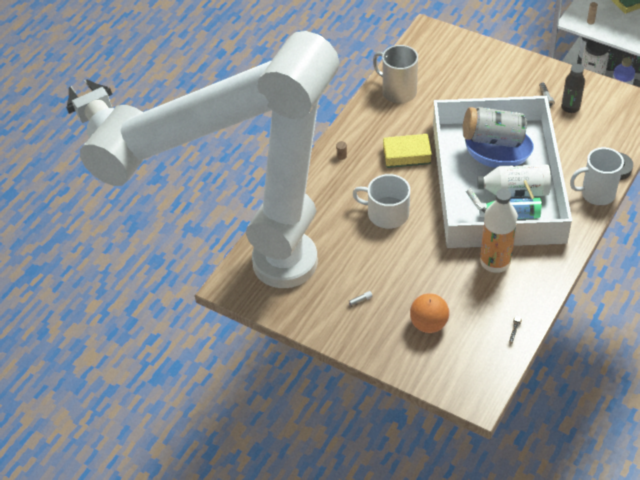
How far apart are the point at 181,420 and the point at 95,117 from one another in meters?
1.21

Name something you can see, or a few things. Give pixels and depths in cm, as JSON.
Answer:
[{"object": "mug", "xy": [386, 200], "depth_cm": 264.7}]

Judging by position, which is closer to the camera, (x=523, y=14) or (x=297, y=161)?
(x=297, y=161)

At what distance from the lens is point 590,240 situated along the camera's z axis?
2.56 meters

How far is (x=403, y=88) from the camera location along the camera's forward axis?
2.81m

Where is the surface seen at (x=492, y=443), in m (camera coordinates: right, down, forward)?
(0.458, 0.541, 3.149)

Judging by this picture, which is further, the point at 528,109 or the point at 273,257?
the point at 528,109

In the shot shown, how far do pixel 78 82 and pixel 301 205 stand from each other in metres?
1.99

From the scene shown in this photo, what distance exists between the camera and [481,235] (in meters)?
2.53

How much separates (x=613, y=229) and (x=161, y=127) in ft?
6.12

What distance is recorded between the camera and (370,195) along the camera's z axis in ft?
8.41

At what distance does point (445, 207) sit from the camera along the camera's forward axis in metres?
2.56

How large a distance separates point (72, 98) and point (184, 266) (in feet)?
4.15

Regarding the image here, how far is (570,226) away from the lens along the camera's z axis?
2.51 m

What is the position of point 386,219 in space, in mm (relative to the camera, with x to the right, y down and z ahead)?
(145, -45, 2578)

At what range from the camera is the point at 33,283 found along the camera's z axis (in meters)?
3.55

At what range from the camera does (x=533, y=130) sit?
2771mm

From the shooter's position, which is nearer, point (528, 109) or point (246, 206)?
point (528, 109)
